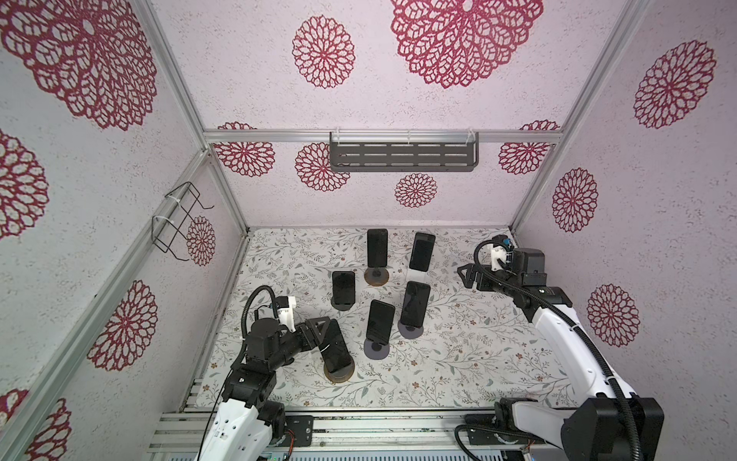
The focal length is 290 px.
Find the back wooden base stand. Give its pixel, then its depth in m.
(375, 276), 1.074 m
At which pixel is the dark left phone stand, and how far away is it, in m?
(339, 303), 0.961 m
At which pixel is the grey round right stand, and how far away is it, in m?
(408, 331), 0.937 m
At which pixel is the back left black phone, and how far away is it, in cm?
(377, 242), 97.6 cm
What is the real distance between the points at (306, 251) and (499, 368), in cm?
79.7
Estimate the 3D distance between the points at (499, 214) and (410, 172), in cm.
46.4
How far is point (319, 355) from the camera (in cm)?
89.2
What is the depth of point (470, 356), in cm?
89.1
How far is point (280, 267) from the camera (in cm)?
110.7
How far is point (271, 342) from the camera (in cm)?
59.5
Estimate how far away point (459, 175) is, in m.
1.102
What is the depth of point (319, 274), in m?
1.091
